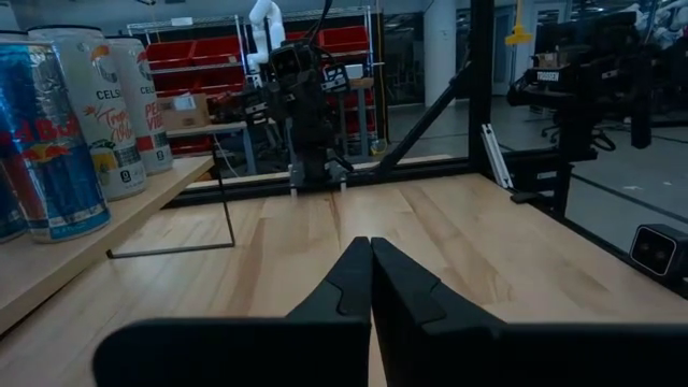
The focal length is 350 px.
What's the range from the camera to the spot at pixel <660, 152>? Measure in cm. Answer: 355.7 cm.
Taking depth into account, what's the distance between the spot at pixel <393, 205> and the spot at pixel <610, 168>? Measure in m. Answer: 3.548 m.
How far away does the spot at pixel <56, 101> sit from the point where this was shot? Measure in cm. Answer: 23.7 cm.
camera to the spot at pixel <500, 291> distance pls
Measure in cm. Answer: 38.5 cm.
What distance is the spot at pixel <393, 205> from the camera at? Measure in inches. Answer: 25.6 in.
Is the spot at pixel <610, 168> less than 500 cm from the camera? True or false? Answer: True.
